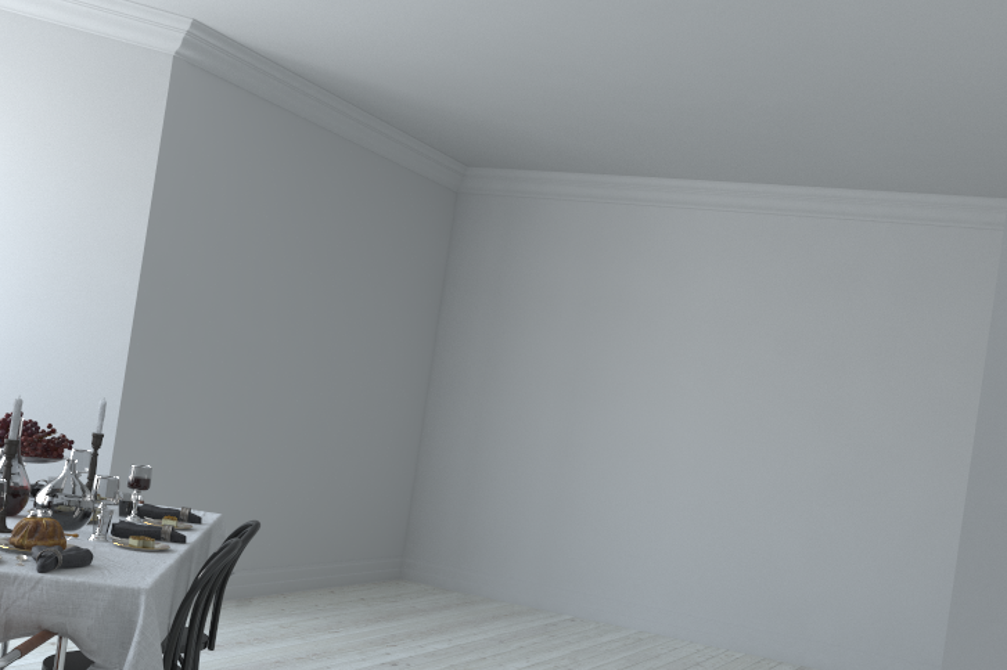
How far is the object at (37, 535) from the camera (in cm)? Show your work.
Edge pixels: (9, 540), (66, 537)
Physical size: about 17.2 cm
Size in the image = sqrt((66 - 9)^2 + (540 - 537)^2) = 57 px
Focal length: about 1230 px
Distance = focal length * physical size / size in the image = 1230 * 17.2 / 57 = 371.2 cm
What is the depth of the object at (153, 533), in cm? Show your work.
Edge pixels: (110, 528), (185, 535)
Physical size: about 26.3 cm
Size in the image = sqrt((185 - 110)^2 + (535 - 528)^2) = 75 px
Distance = focal length * physical size / size in the image = 1230 * 26.3 / 75 = 431.3 cm
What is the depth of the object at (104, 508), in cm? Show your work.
Edge pixels: (109, 475), (101, 541)
Physical size: about 21.9 cm
Size in the image = sqrt((109 - 101)^2 + (541 - 475)^2) = 66 px
Distance = focal length * physical size / size in the image = 1230 * 21.9 / 66 = 408.1 cm
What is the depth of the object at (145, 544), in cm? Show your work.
Edge pixels: (111, 540), (171, 545)
Physical size: about 19.6 cm
Size in the image = sqrt((171 - 111)^2 + (545 - 540)^2) = 60 px
Distance = focal length * physical size / size in the image = 1230 * 19.6 / 60 = 401.8 cm
